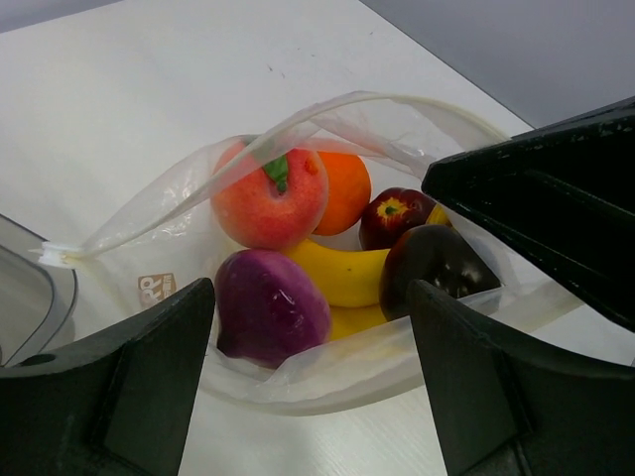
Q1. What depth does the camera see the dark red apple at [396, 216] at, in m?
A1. 0.287 m

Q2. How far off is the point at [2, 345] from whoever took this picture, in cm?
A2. 27.7 cm

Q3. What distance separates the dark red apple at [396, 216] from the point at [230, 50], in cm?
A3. 34.3 cm

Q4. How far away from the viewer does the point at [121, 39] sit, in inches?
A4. 18.2 in

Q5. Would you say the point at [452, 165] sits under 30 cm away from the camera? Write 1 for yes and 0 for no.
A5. 1

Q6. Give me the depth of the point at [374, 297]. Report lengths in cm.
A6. 24.5 cm

